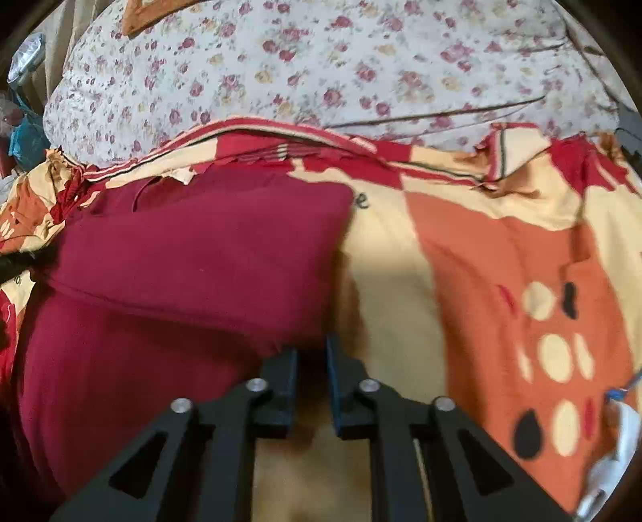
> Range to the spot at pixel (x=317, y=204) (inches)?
7.0
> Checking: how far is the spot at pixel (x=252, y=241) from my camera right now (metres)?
0.153
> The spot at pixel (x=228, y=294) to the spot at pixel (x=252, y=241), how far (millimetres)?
41
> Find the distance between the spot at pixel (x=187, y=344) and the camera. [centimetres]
12.5
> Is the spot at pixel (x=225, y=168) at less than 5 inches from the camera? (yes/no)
no
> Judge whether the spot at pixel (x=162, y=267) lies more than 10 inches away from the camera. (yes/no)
no
